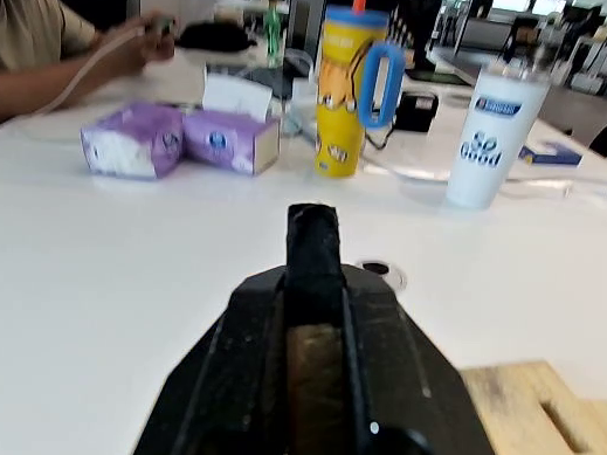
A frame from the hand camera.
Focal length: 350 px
Where along the depth axis is the spot at pixel 111,293, counting from the camera in centimetres?
approx. 31.3 cm
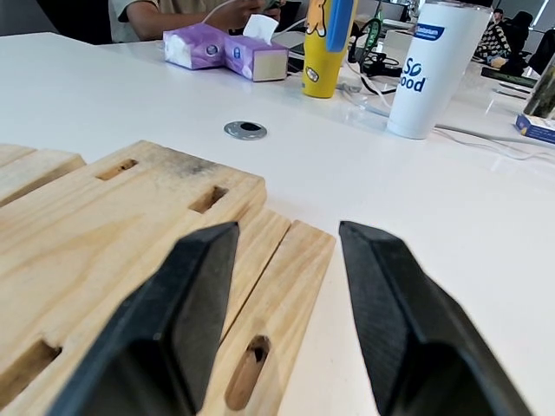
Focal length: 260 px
Where along the depth axis is the seat board near 114,209, counting from the camera in centimetres?
approx. 17.9 cm
